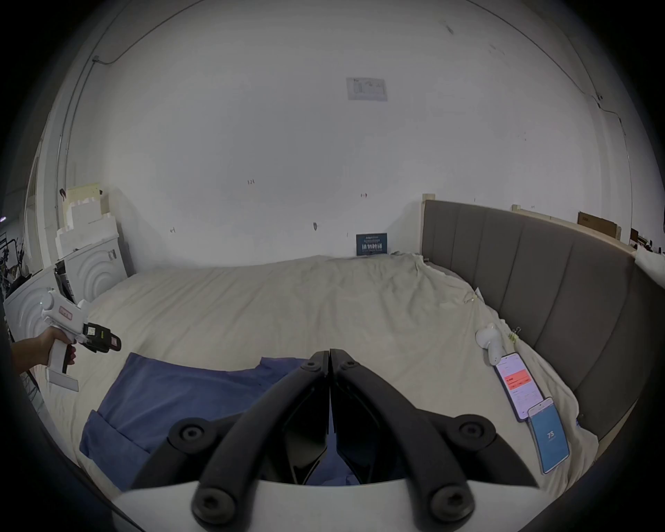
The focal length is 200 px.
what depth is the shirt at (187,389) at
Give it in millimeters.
around 287 mm

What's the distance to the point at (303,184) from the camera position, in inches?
around 38.4 in

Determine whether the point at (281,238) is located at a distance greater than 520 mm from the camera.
yep

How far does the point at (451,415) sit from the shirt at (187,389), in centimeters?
around 51.5 cm

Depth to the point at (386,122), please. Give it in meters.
around 0.859 m

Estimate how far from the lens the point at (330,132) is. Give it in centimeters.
around 88.1 cm

